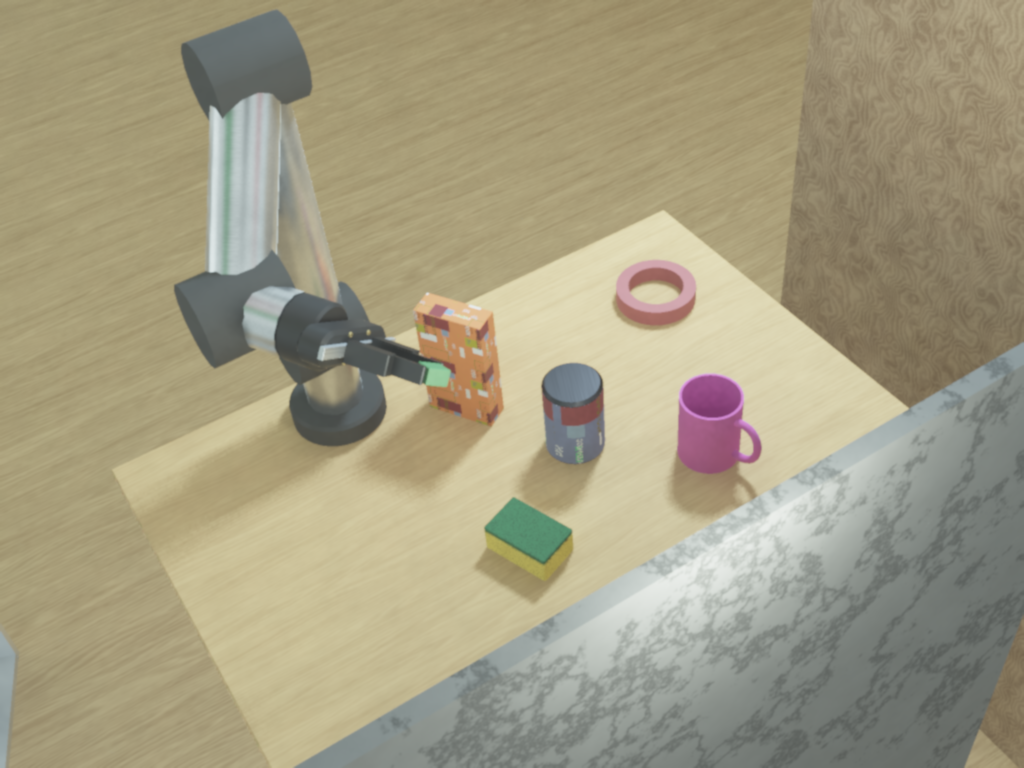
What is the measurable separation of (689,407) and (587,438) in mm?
132

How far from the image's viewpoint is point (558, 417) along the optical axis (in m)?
1.472

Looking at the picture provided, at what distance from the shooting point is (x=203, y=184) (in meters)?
3.607

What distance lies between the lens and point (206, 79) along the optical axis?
1233 mm

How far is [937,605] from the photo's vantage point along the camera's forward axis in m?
1.365

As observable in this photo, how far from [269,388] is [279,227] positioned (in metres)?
1.670

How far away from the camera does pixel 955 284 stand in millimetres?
1792

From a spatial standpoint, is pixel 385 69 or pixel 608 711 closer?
pixel 608 711

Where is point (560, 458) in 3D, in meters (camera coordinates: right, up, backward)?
(0.059, -0.091, -1.525)

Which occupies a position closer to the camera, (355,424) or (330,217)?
(355,424)

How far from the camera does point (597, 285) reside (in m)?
1.759

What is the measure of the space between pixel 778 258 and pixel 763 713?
207.3cm

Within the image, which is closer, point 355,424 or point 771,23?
point 355,424

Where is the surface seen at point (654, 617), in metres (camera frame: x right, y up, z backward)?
(0.116, -0.191, -1.017)

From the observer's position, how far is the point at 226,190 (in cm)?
124.5

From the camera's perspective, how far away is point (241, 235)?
4.083ft

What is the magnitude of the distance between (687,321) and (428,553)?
19.72 inches
